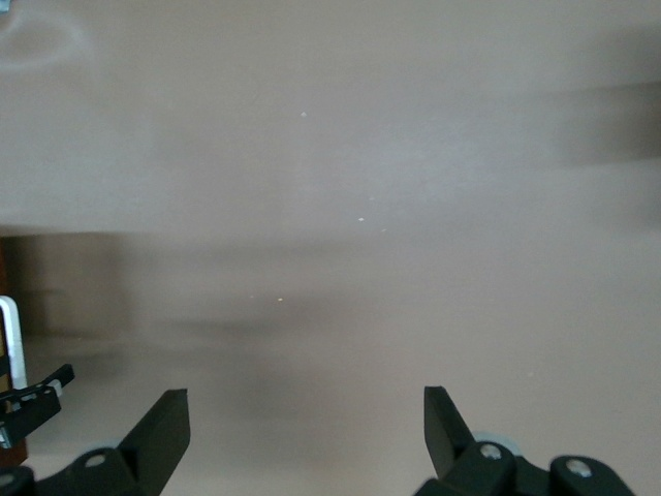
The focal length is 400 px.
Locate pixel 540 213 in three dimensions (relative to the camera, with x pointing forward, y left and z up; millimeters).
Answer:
(560, -292, 51)

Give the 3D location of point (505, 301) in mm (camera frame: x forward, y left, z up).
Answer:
(581, -251, -75)

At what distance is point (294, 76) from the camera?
568 mm

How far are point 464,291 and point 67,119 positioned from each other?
0.65 meters

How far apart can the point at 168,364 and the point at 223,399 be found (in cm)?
10.6

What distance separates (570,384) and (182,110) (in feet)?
2.31

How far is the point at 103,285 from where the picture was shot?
63.7cm

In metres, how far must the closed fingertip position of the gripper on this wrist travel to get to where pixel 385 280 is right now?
0.44

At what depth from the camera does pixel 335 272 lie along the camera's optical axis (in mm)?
599

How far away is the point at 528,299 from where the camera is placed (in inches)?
22.72

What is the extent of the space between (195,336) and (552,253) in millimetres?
551

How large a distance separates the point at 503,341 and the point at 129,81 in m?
0.68

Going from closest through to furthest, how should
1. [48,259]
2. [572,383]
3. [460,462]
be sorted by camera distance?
[460,462], [572,383], [48,259]

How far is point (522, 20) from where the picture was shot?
529 millimetres

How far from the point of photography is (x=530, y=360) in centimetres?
58.8

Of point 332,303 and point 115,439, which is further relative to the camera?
point 115,439

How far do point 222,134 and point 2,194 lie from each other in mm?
375

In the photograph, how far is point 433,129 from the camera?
0.56 metres

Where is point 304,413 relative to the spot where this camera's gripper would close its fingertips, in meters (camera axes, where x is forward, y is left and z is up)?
(0.470, 0.035, -0.201)

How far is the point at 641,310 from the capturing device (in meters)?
0.56

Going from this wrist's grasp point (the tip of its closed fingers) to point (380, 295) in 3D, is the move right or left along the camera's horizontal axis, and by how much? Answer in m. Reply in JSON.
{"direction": "right", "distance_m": 0.082}

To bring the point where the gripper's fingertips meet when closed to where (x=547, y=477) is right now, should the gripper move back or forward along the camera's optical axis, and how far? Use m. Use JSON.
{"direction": "back", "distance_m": 0.064}

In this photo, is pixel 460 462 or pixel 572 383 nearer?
pixel 460 462

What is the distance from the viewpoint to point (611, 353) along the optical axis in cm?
57.6

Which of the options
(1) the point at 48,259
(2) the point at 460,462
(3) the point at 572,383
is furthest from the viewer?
(1) the point at 48,259

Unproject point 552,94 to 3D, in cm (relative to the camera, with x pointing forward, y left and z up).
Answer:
(53.8, -29.7, 21.1)
